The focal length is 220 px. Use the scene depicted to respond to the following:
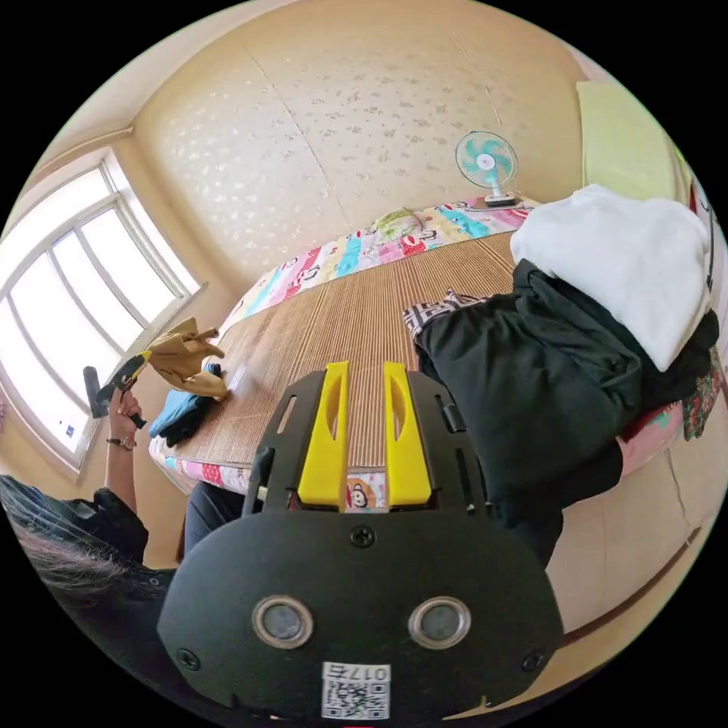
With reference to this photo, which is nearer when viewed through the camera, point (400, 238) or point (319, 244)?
point (400, 238)

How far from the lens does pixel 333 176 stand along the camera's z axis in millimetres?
1080

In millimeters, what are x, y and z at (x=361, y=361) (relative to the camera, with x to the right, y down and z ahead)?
(-5, -6, 498)

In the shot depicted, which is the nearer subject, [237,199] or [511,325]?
[511,325]

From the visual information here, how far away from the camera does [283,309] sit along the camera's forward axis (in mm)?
917

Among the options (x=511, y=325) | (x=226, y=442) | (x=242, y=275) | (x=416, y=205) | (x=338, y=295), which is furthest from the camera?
(x=242, y=275)

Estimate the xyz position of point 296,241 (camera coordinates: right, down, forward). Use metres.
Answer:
(-0.499, -0.923, 1.437)

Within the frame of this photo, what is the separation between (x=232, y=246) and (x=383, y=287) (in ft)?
5.206

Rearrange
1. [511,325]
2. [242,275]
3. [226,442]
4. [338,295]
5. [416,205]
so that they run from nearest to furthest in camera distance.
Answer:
1. [511,325]
2. [226,442]
3. [338,295]
4. [416,205]
5. [242,275]

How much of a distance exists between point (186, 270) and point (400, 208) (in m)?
1.727

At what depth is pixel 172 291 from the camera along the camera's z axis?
4.430ft

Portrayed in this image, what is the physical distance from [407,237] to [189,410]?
115.0cm

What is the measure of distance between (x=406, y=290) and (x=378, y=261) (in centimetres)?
32.6

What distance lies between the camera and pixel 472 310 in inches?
12.06

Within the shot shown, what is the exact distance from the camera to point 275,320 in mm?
869

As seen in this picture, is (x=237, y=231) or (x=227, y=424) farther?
(x=237, y=231)

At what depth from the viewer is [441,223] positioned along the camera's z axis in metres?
0.932

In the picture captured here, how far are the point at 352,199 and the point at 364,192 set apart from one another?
0.286 feet

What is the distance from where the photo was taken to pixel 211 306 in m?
1.548

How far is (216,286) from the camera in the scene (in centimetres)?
159.4

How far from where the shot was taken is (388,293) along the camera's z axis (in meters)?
0.655

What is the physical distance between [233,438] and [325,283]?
2.368ft

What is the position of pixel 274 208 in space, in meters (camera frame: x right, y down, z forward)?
(-0.635, -1.124, 1.248)
